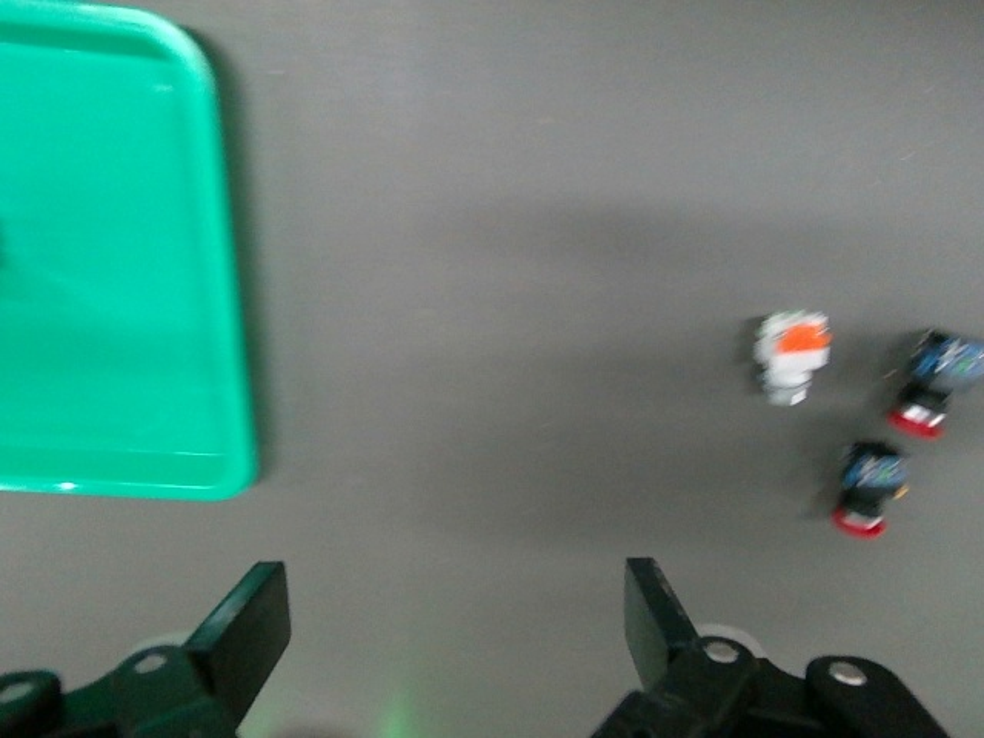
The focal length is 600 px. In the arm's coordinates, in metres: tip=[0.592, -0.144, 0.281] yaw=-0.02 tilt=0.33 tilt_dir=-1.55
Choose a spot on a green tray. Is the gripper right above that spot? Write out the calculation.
Green tray: pixel (125, 385)
Where the gripper would land: (475, 301)
Offset right in the image ≈ -0.269 m
Offset up in the image ≈ -0.059 m
Image right, in the arm's axes = (cos(yaw), sin(yaw)) = (cos(-0.02), sin(-0.02)) = (1.000, -0.020)
Image up, in the arm's axes = (-sin(yaw), cos(yaw)) = (0.020, 1.000)
Move = offset right × image right + offset up × image up = -0.269 × (1.000, -0.020) + (-0.059) × (0.020, 1.000) = (-0.270, -0.054) m
Target = tip + move = (0.592, -0.144) + (-0.270, -0.054) = (0.322, -0.198) m
Distance to move = √((-0.270)² + (-0.054)²) = 0.275 m
Lined up (within 0.02 m)? 0.275 ≥ 0.02, so no
